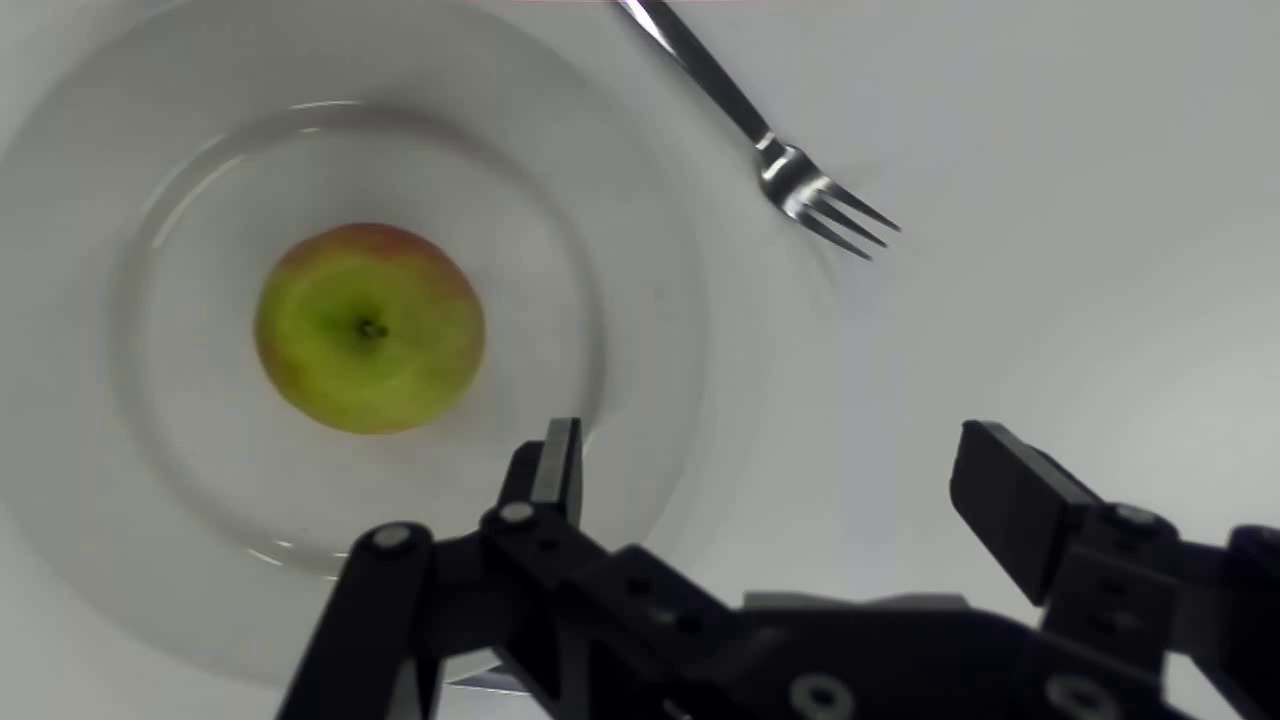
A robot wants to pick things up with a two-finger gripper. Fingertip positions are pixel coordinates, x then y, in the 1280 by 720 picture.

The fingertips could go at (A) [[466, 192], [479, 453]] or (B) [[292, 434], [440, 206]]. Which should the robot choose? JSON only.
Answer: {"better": "B", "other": "slips"}

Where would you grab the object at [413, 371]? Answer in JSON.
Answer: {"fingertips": [[372, 194], [391, 460]]}

